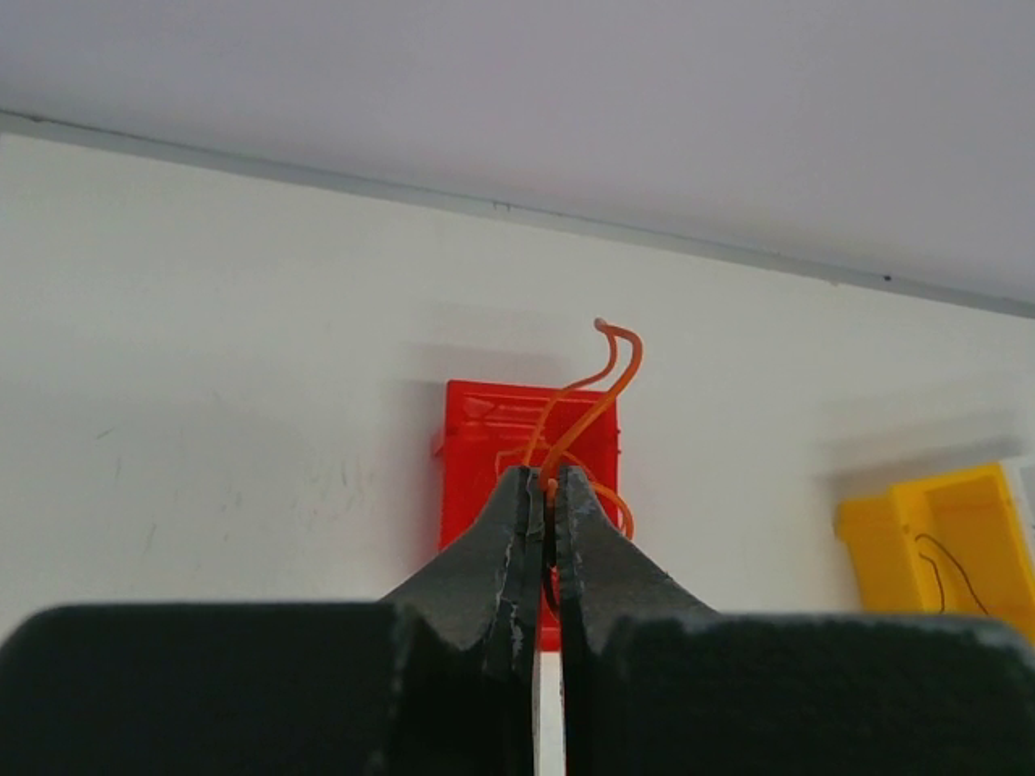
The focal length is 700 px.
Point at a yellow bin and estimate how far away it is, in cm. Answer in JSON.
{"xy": [942, 548], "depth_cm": 62.4}
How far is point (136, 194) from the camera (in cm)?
51.7
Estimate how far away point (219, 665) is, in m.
0.032
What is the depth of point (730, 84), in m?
0.462
